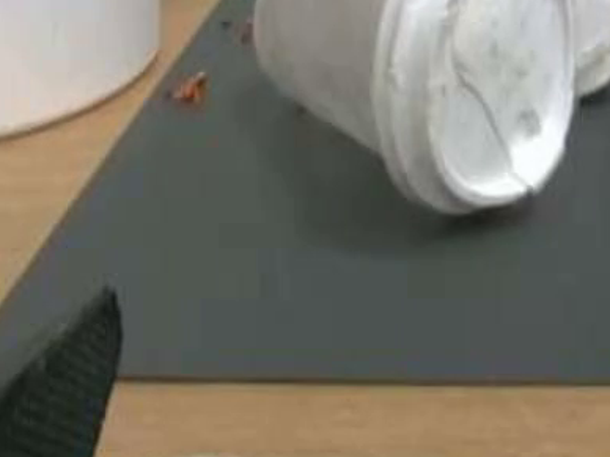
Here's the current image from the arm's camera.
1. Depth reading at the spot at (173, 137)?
Around 38.5 centimetres
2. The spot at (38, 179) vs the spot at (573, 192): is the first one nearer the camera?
No
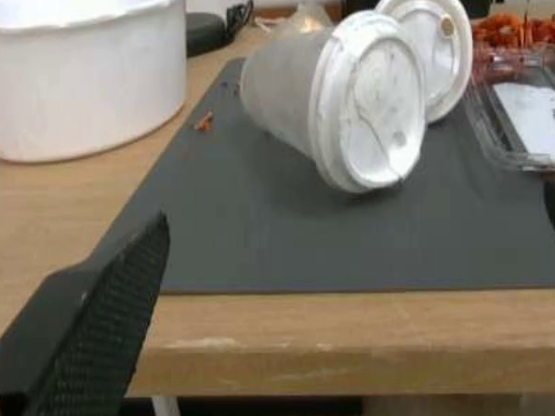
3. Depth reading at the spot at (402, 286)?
Around 23.2 centimetres
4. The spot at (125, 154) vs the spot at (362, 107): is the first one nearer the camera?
No
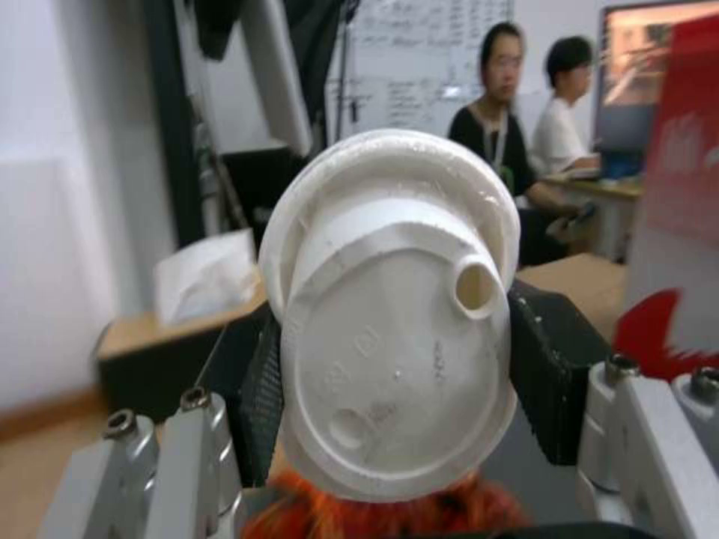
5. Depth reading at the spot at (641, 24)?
Around 135.5 centimetres
